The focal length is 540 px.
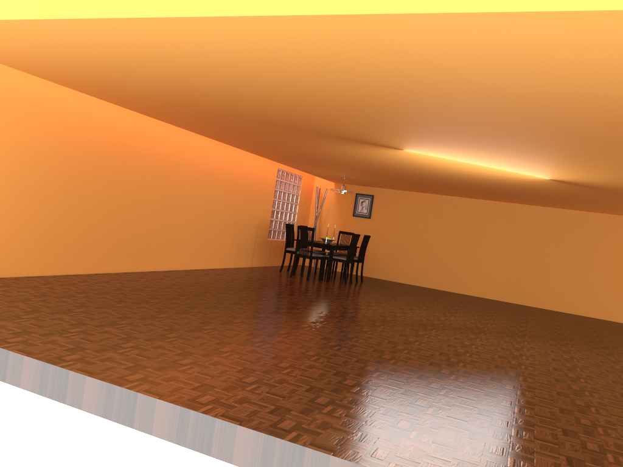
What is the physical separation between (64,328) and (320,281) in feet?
16.8

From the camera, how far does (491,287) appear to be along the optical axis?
373 inches

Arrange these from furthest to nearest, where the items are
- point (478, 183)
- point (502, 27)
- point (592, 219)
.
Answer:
point (592, 219)
point (478, 183)
point (502, 27)

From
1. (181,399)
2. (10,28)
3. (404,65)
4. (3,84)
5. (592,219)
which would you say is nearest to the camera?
(181,399)

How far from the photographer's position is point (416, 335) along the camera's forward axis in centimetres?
488

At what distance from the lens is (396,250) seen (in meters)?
10.1

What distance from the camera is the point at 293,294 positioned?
6.40 m

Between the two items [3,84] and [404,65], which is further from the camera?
[3,84]

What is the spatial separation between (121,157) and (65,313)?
2550 millimetres

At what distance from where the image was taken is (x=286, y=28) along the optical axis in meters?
2.39

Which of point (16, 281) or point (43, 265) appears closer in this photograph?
point (16, 281)

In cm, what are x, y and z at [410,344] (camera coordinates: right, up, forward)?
(82, -92, 446)

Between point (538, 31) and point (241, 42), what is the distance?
1.38 metres

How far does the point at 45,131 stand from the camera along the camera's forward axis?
4958mm

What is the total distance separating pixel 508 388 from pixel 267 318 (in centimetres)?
204

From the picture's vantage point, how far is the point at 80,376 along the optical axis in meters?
2.59

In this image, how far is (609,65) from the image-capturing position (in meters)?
2.27

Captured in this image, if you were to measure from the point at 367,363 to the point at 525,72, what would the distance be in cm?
206

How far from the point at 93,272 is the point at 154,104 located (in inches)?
80.5

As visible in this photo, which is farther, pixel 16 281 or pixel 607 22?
pixel 16 281

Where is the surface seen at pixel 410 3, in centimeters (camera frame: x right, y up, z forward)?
(37, 87, 203)

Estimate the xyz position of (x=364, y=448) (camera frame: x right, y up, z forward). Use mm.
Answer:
(215, -877, 2201)

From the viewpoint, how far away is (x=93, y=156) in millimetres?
5515
